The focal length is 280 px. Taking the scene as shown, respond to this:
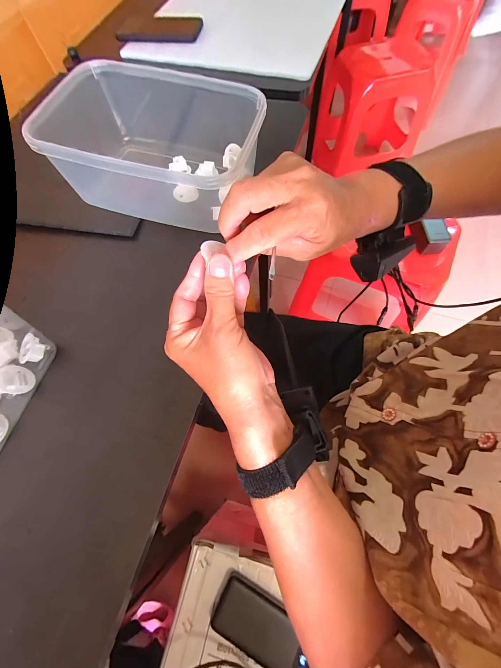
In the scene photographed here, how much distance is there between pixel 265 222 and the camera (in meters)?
0.187

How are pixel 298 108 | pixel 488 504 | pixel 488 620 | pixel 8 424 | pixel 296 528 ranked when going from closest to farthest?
pixel 488 620, pixel 488 504, pixel 296 528, pixel 8 424, pixel 298 108

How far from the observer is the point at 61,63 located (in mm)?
555

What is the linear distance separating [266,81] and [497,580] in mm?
662

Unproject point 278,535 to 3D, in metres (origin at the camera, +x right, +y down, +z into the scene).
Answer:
(0.020, 0.142, 0.195)

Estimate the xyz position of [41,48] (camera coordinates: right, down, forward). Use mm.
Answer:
(-398, -544, 527)

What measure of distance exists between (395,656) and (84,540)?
0.792 ft

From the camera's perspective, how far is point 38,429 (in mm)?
275

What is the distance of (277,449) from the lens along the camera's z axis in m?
0.198

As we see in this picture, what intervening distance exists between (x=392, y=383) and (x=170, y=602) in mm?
934

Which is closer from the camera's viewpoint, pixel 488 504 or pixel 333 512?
pixel 488 504

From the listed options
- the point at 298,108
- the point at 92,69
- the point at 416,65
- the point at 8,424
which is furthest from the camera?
the point at 416,65

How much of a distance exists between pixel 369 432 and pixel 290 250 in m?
0.196

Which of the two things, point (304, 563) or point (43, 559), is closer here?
point (304, 563)

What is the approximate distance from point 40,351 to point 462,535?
382 mm

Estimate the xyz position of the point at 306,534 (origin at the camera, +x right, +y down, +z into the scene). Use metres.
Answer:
(0.039, 0.139, 0.192)

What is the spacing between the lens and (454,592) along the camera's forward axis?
153 mm

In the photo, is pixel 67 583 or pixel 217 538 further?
pixel 217 538

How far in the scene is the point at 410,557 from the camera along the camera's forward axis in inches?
7.35

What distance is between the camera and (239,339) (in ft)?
0.645

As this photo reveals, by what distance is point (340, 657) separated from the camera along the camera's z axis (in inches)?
6.99

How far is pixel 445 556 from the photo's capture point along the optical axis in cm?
16.5

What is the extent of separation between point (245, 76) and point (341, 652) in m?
0.761
